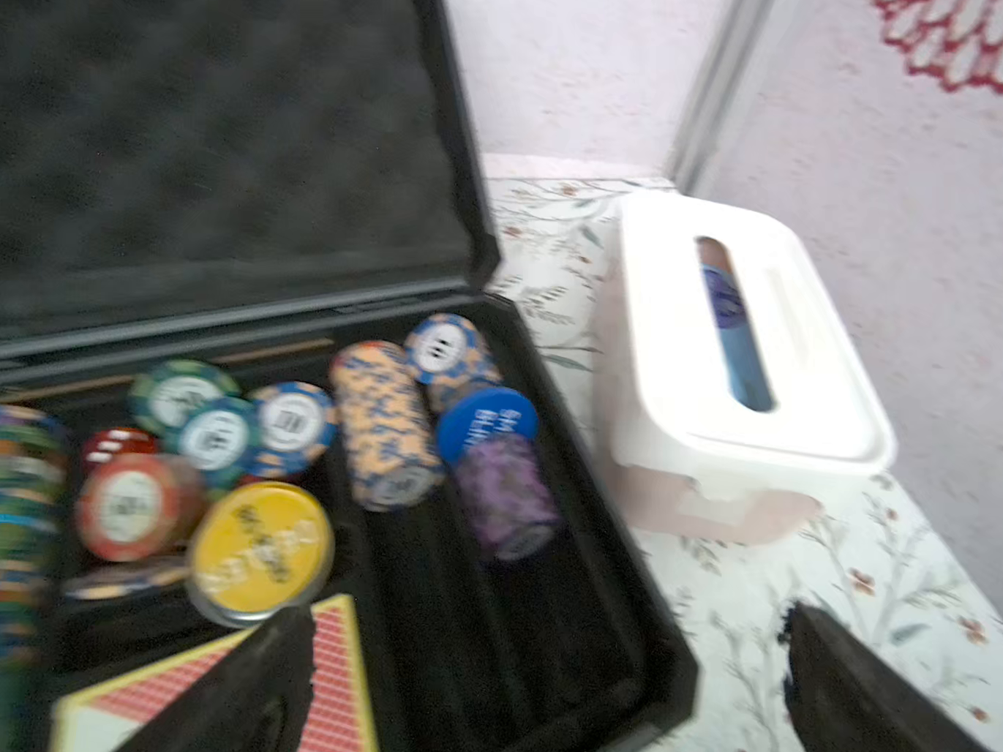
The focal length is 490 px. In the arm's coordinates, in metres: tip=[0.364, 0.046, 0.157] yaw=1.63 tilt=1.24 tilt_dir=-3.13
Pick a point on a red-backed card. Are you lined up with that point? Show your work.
Red-backed card: at (335, 696)
Spot straight below the gripper: (509, 740)
Gap right in the picture ≈ -0.063 m
Gap up in the picture ≈ 0.012 m
Picture right, in the arm's axes = (cos(yaw), sin(yaw)) = (cos(1.63), sin(1.63)) = (-0.059, 0.998)
Picture up, in the arm's axes = (-sin(yaw), cos(yaw)) = (-0.998, -0.059)
Move = gap right × picture right + gap up × picture up = -0.063 × (-0.059, 0.998) + 0.012 × (-0.998, -0.059) = (-0.008, -0.064) m
New position = tip + move = (0.364, 0.046) + (-0.008, -0.064) = (0.356, -0.018) m
Distance to move = √((-0.008)² + (-0.064)²) = 0.064 m
Lined up (within 0.02 m)? 0.064 ≥ 0.02, so no
